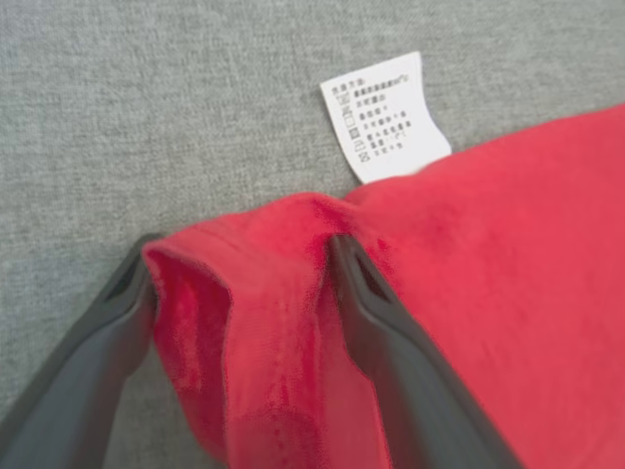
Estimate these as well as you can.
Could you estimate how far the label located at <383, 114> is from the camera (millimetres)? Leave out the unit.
114
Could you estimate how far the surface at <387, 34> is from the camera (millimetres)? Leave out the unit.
118
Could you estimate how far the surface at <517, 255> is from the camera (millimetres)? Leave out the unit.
121
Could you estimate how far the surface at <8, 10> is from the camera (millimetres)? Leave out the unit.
84
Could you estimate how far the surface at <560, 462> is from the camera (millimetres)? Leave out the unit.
117
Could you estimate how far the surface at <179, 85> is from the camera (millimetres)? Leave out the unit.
96
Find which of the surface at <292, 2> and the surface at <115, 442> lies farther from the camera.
surface at <292, 2>
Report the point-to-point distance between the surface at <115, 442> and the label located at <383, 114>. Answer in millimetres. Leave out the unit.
102
